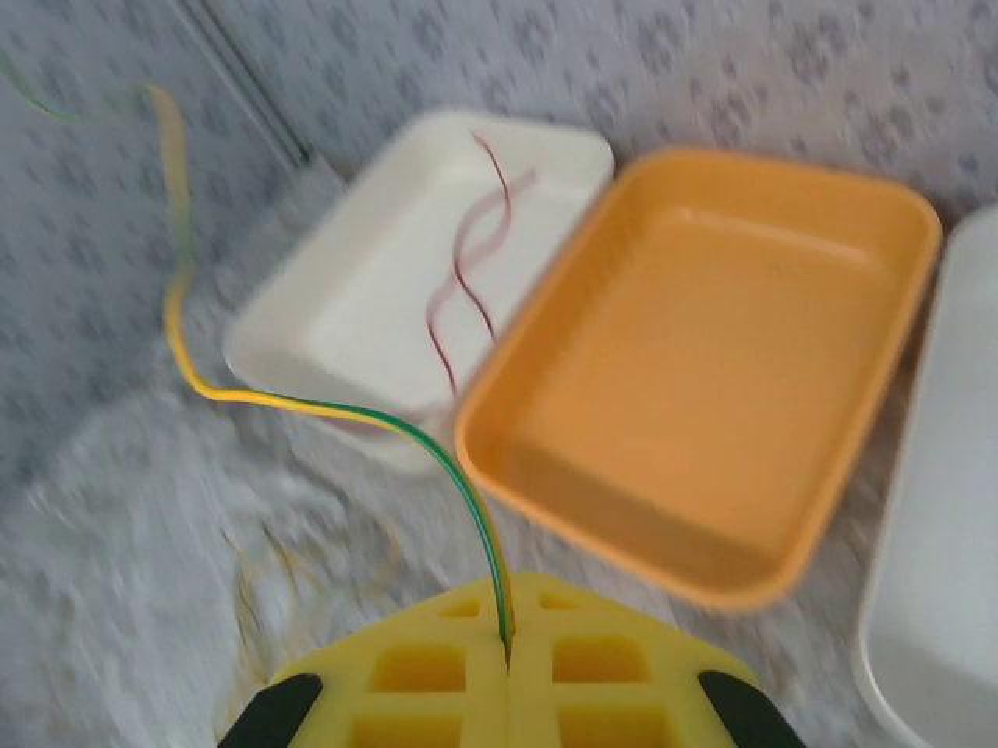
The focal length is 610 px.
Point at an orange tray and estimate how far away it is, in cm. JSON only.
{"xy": [674, 404], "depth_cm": 48.5}
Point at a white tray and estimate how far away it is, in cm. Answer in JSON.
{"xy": [927, 642], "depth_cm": 35.9}
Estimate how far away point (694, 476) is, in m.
0.451
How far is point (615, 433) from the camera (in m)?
0.486
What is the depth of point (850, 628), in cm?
37.8
